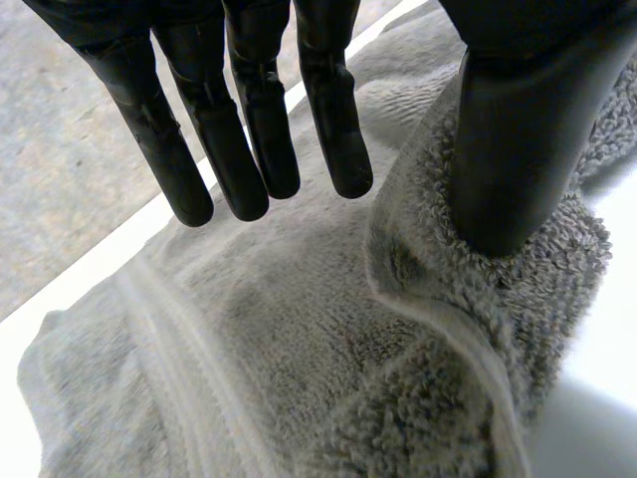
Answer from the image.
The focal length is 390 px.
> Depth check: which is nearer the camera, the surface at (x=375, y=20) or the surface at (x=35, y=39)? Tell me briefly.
It looks like the surface at (x=35, y=39) is nearer.
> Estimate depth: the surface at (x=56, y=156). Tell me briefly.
Its depth is about 0.526 metres.
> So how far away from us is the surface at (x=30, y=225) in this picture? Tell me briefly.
Looks like 0.525 metres.
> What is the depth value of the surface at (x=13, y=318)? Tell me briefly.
About 0.507 metres.
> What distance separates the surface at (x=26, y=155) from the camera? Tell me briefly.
Somewhere near 0.509 metres.
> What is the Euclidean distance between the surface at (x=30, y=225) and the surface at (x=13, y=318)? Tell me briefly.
About 0.124 metres, straight-line.
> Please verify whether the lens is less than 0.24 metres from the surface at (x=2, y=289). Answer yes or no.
no
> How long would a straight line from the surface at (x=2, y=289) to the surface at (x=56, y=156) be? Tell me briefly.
They're about 0.193 metres apart.
